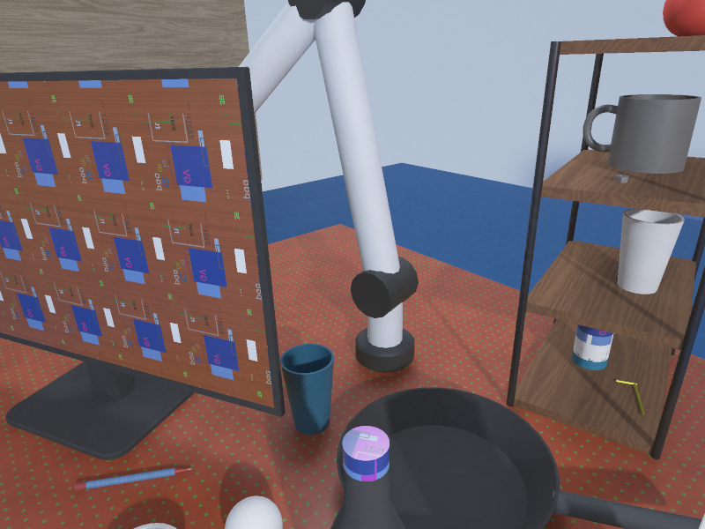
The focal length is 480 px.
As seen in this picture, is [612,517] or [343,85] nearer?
[612,517]

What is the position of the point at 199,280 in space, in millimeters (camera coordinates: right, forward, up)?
(-168, 529, -18)

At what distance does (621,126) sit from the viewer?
60.3 cm

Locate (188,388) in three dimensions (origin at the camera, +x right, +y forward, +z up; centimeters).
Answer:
(-20.9, 61.0, -15.7)

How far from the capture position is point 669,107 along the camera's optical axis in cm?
56.0

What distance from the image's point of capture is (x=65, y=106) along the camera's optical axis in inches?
20.01

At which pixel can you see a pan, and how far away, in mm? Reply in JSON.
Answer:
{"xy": [480, 467], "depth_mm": 570}

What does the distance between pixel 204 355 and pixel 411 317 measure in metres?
0.442

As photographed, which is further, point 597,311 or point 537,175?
point 597,311

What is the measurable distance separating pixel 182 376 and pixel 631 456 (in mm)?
561

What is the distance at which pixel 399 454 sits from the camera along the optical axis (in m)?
0.592

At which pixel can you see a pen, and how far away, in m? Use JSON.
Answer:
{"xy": [129, 478], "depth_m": 0.565}

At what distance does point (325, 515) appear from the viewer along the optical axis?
0.521 m

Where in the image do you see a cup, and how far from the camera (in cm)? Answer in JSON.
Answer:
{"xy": [308, 386], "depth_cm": 59.2}

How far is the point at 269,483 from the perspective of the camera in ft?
1.843

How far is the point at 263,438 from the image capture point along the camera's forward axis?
0.629 m

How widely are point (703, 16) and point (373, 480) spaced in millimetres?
587

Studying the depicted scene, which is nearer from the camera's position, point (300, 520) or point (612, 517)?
point (612, 517)

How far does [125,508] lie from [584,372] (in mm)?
638

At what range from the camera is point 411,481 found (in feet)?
1.816
